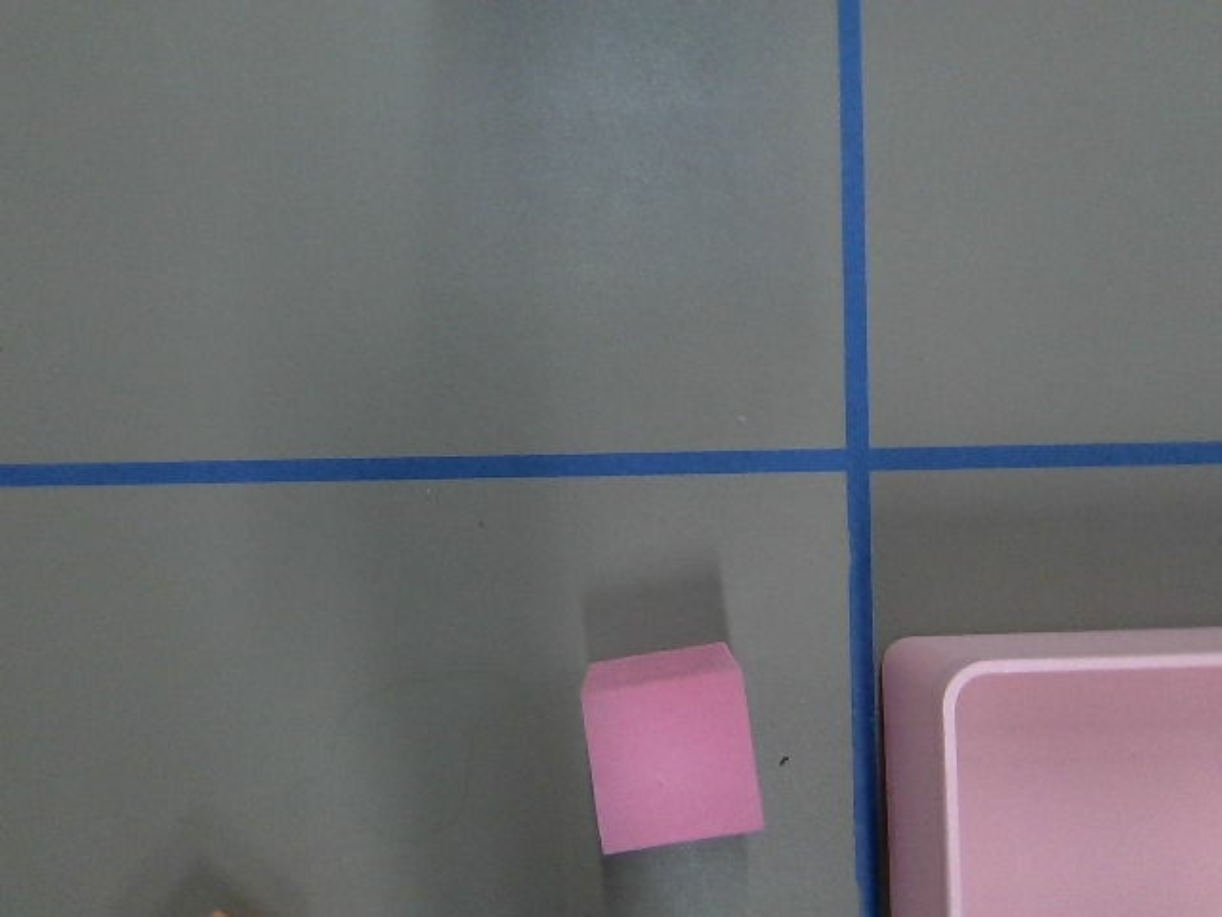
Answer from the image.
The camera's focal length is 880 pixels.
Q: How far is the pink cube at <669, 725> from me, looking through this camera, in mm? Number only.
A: 317
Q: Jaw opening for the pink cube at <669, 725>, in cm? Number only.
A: 5.8
